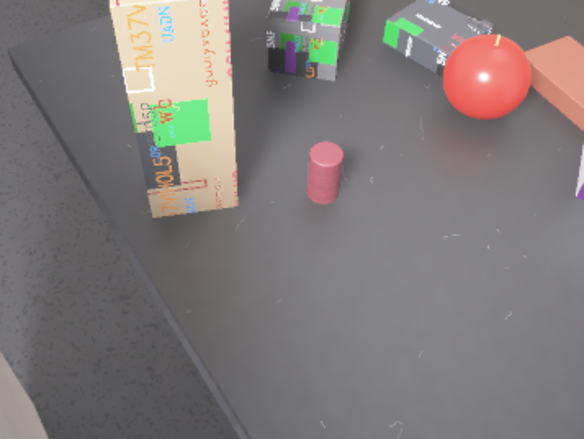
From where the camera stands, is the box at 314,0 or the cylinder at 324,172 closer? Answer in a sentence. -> The cylinder is the nearer one.
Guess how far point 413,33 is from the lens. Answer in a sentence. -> Point 413,33 sits about 0.693 meters away.
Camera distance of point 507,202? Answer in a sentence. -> It's 0.595 meters away.
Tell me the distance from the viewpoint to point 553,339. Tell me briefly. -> About 0.512 meters from the camera.
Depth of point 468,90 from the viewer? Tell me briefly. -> Depth: 0.616 meters.
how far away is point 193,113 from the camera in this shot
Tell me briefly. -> 0.493 meters, roughly.
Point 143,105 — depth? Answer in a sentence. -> The depth is 0.478 meters.
